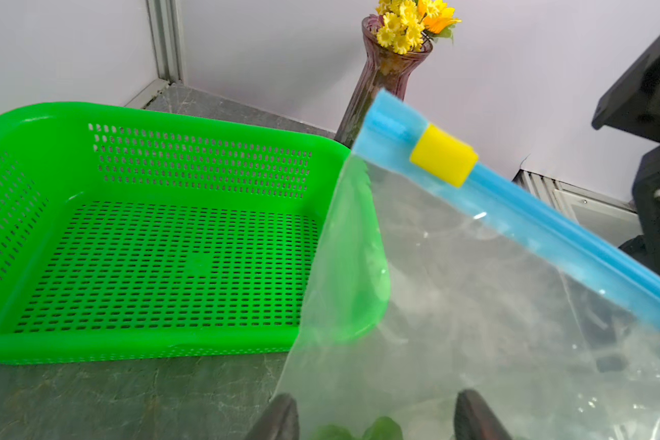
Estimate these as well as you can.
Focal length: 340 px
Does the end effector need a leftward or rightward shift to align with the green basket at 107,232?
left
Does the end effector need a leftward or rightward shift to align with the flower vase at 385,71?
right
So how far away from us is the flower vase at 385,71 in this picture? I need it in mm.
449
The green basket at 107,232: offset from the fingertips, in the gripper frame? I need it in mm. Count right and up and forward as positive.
(-297, -101, 274)
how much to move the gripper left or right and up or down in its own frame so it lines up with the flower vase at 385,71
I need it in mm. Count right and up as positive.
(19, 44)
